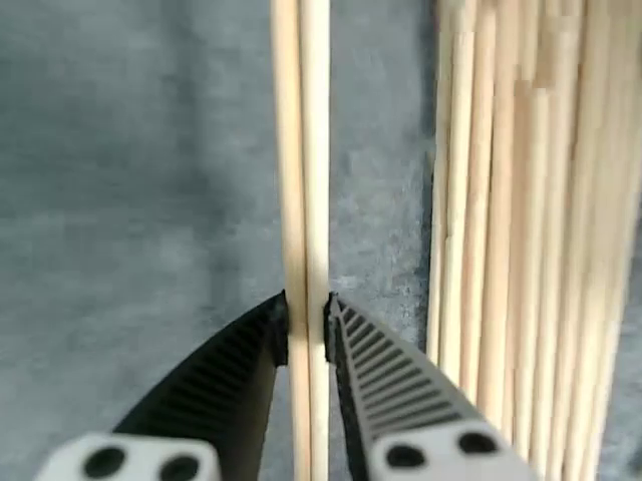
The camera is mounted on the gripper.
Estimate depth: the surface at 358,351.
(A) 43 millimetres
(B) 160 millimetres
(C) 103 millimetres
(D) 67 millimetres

C

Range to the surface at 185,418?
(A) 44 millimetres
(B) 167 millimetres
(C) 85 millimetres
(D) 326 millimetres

C

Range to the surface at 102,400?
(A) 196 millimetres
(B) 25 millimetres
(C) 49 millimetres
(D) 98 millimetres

A

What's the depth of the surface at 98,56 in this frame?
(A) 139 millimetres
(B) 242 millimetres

A

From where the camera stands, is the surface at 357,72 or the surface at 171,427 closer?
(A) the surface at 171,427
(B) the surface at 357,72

A

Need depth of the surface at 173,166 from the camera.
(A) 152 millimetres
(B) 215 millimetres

A

